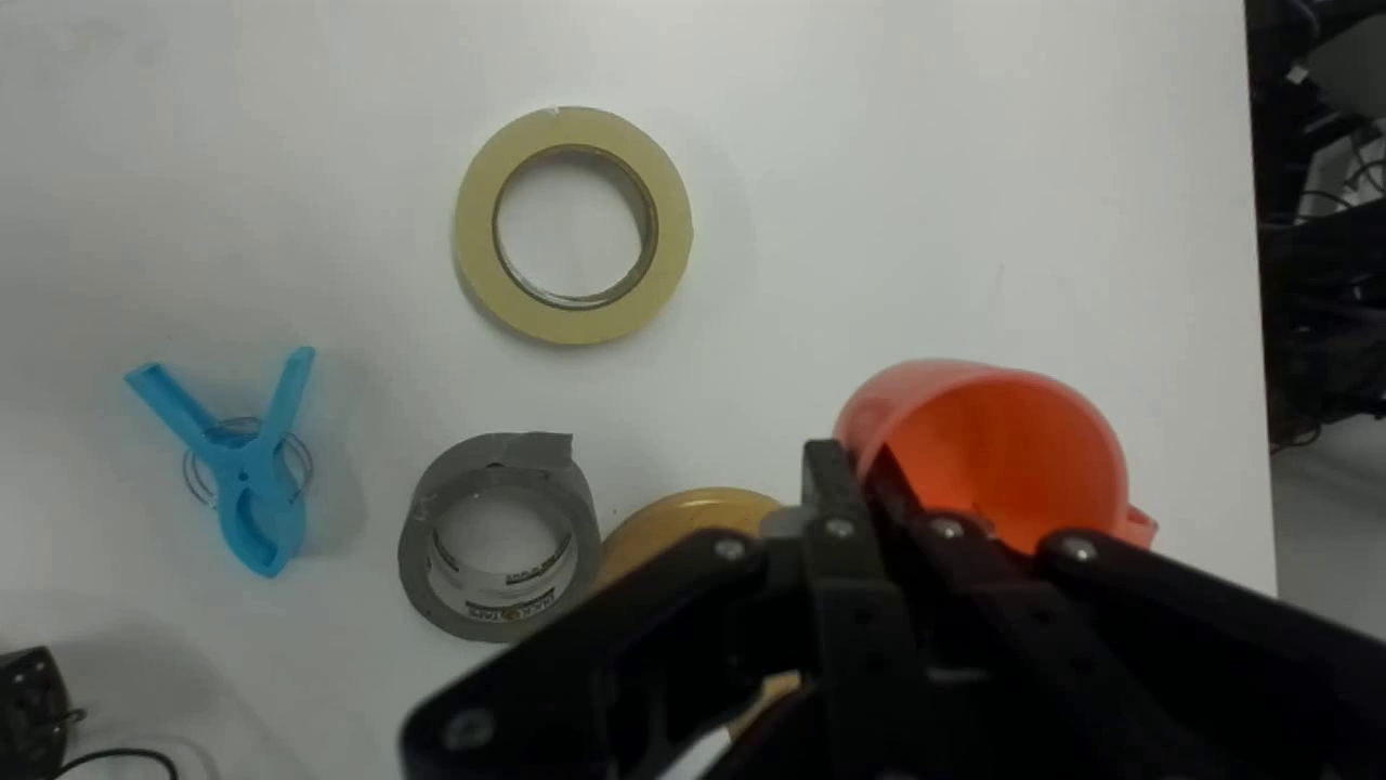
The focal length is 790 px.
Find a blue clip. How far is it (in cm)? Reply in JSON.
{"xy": [257, 491], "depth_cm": 40.2}
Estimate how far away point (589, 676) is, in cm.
9.4
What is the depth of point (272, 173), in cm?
37.9
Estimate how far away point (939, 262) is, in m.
0.467
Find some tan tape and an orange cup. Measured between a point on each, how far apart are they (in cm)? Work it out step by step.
Tan tape: at (560, 317), depth ≈ 40.9 cm
Orange cup: at (1003, 445), depth ≈ 20.0 cm
Offset across the image ≈ 15.6 cm
Depth offset = 40.9 - 20.0 = 20.9 cm
Distance = √(offset across the image² + depth offset²) = √(15.6² + 20.9²) = 26.1 cm
